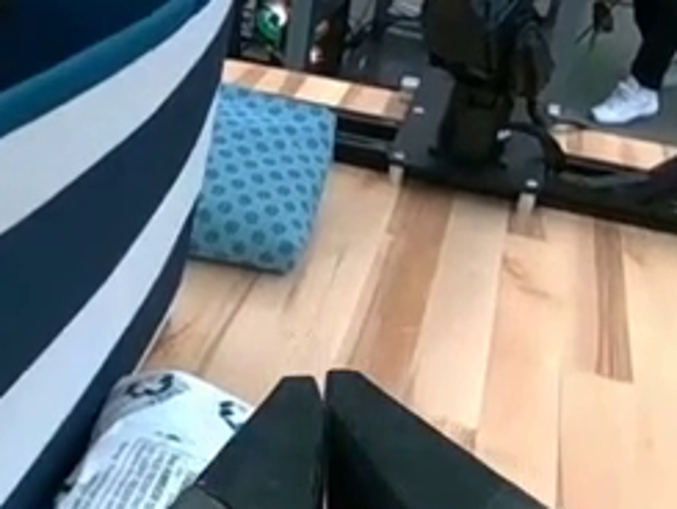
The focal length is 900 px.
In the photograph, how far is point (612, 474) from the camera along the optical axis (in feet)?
1.63

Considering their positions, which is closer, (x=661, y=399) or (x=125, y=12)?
(x=125, y=12)

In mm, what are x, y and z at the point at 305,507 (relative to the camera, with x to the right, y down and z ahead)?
(-3, 20, 70)

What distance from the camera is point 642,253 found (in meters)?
0.72

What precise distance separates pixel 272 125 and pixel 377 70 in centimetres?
249.6

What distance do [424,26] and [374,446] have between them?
64.0 centimetres

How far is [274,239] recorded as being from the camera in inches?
23.93

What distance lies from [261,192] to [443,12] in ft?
0.63

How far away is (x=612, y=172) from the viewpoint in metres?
0.78

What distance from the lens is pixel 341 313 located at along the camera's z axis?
58.9 centimetres

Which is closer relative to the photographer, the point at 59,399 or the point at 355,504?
the point at 355,504

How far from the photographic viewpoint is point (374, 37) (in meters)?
3.29

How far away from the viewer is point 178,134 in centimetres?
34.9

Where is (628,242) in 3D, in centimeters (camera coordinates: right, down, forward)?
(22.5, -1.0, 72.8)

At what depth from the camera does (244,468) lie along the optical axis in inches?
3.01

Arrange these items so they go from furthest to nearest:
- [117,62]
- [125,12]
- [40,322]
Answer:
1. [125,12]
2. [40,322]
3. [117,62]

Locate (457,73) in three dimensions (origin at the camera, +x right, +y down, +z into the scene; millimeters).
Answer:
(92, -143, 722)

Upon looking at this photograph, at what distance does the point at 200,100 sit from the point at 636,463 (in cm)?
31.1

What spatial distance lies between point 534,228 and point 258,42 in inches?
90.71

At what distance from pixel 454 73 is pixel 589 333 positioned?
237 mm

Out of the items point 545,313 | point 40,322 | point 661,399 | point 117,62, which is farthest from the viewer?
point 545,313

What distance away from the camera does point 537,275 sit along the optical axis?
0.67 meters

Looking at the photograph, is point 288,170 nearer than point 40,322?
No
